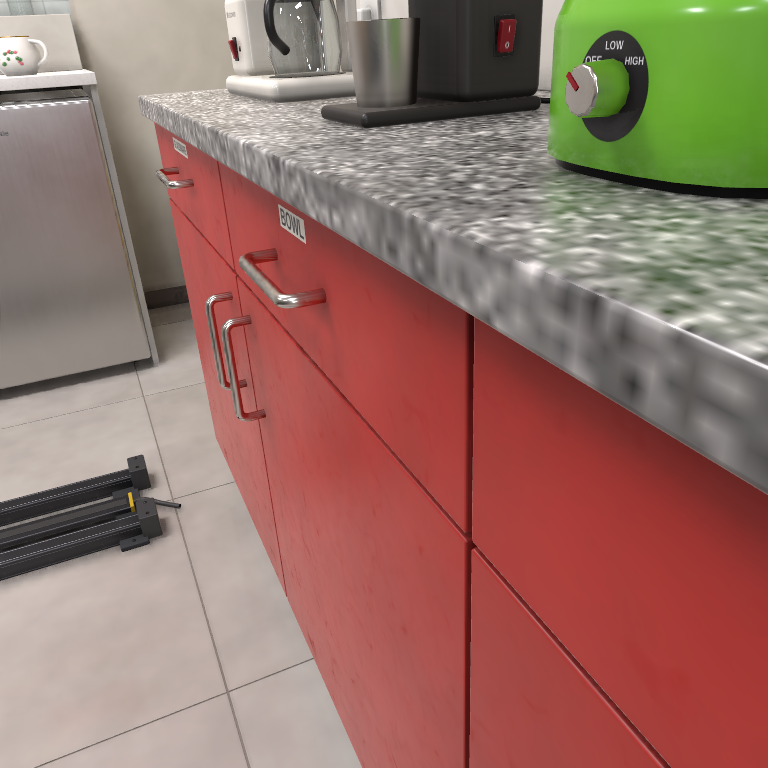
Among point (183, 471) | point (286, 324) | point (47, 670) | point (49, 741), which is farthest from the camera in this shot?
point (183, 471)

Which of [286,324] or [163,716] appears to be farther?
[163,716]

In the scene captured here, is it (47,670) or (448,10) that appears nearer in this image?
(448,10)

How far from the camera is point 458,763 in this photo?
0.511 metres

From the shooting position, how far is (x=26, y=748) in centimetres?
104.6

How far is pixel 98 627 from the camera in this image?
125.9cm

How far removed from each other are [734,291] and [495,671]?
28.7 cm

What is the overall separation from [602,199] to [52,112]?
77.12 inches

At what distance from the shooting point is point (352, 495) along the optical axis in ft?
2.006

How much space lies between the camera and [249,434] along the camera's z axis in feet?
3.650

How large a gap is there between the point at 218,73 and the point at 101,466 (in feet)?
5.287

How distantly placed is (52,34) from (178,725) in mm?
2136

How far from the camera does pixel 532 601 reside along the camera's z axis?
0.342 m

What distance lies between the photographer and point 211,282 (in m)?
1.106

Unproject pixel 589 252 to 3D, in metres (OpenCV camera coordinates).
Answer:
(0.076, -0.049, 0.249)

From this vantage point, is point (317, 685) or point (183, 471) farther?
point (183, 471)

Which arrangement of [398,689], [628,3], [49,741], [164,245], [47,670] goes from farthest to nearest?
[164,245] > [47,670] > [49,741] > [398,689] > [628,3]

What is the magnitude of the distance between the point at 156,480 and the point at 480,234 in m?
1.558

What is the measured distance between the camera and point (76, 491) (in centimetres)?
158.6

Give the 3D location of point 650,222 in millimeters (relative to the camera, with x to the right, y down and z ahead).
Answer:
(112, -68, 281)

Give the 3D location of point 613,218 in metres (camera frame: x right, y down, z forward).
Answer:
(0.099, -0.072, 0.290)

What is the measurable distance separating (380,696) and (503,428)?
478 millimetres

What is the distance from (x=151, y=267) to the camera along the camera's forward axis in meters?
2.733
